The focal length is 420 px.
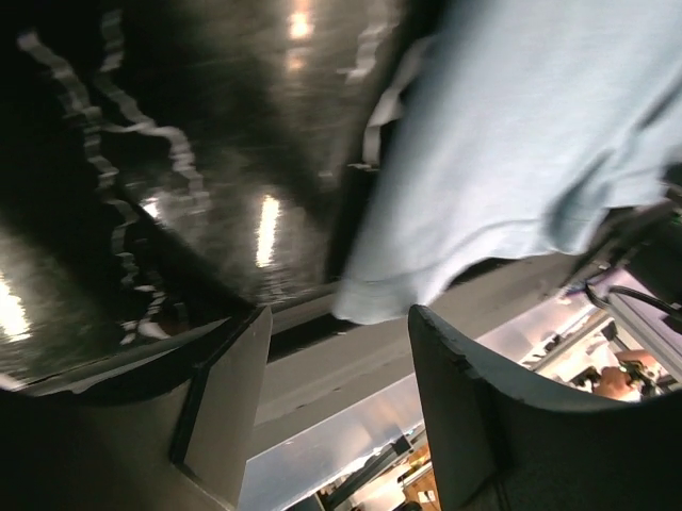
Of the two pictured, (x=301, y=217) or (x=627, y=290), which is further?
(x=627, y=290)

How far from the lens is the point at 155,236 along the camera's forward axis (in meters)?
0.09

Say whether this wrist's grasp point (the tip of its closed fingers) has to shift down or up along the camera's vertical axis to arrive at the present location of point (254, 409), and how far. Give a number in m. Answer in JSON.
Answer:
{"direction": "down", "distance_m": 0.029}

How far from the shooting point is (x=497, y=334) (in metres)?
0.40

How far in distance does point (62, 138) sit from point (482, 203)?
0.12 meters

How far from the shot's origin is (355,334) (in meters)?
0.19

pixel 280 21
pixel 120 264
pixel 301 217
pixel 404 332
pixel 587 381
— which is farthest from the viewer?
pixel 587 381

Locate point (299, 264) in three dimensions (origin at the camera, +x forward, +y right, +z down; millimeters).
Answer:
(125, -13, 2)

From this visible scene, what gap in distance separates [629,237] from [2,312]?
1.378 ft

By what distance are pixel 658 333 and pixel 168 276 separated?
0.74 m

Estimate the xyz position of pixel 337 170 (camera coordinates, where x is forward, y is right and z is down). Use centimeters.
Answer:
(10.2, -0.1, -2.2)

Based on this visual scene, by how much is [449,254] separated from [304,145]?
7.7 centimetres

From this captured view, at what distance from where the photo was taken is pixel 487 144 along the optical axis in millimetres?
115

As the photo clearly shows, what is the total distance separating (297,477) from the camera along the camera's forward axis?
416 mm

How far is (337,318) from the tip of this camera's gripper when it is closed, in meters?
0.02

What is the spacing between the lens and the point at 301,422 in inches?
9.89

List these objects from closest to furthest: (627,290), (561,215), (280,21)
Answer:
(280,21) → (561,215) → (627,290)

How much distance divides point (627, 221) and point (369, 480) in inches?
25.53

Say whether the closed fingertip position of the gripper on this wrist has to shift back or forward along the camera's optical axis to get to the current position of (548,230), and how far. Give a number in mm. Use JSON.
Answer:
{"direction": "forward", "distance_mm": 40}

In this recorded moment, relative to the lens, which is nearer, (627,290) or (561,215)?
(561,215)

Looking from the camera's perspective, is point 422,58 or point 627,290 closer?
point 422,58

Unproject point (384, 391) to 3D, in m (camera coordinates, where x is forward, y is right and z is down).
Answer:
(0.313, 0.031, 0.099)

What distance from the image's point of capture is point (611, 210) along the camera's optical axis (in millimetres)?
284

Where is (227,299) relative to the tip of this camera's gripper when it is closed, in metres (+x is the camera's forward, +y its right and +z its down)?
(-0.031, -0.031, -0.008)

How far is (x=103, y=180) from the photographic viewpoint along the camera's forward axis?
7.1 cm

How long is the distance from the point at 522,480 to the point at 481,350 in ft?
0.13

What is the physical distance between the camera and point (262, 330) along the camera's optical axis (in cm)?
13.8
